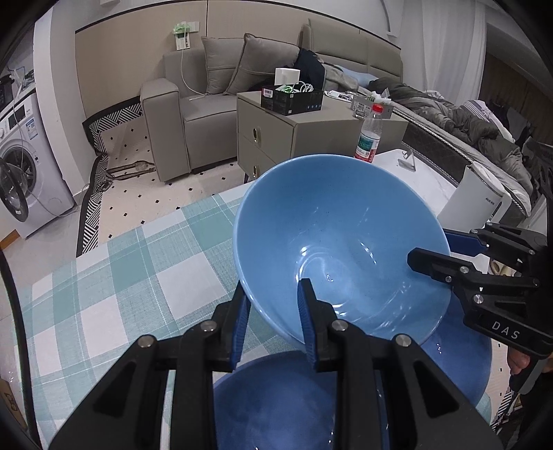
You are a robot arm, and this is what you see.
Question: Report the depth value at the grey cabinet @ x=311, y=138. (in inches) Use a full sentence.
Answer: The camera sees the grey cabinet @ x=311, y=138 at a depth of 23.0 inches.

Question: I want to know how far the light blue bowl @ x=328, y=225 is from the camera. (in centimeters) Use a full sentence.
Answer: The light blue bowl @ x=328, y=225 appears at a camera distance of 19.8 centimeters.

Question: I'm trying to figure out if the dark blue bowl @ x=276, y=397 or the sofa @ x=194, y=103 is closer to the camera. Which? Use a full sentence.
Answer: Between the dark blue bowl @ x=276, y=397 and the sofa @ x=194, y=103, the one that comes first in depth is the dark blue bowl.

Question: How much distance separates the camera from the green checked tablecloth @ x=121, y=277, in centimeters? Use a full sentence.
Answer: In this image, the depth of the green checked tablecloth @ x=121, y=277 is roughly 24.5 centimeters.

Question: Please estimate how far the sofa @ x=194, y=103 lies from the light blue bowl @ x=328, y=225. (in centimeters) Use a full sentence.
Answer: The real-world distance between the sofa @ x=194, y=103 and the light blue bowl @ x=328, y=225 is approximately 126.4 centimeters.

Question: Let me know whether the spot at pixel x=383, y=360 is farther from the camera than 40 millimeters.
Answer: Yes

